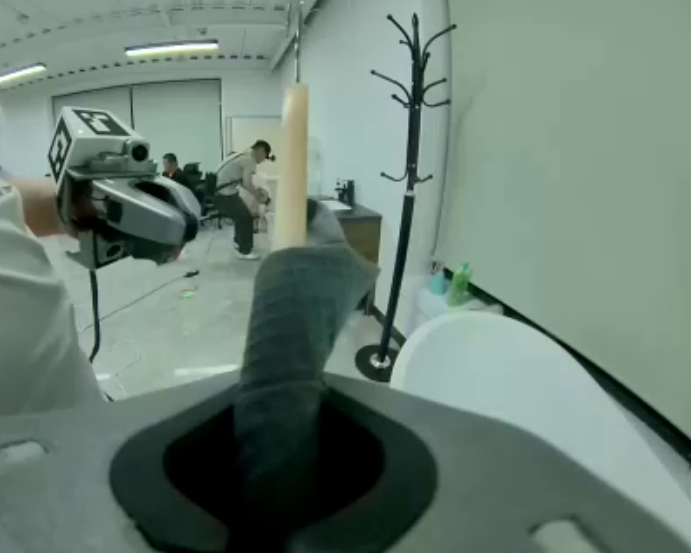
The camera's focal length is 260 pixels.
quick q: the point at (465,281) farther from cam than the point at (306,20)? Answer yes or no.
Answer: No.
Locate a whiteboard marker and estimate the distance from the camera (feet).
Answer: No whiteboard marker in view.
Locate any garment and estimate the distance from the camera (feet).
Answer: (290,313), 0.3 feet
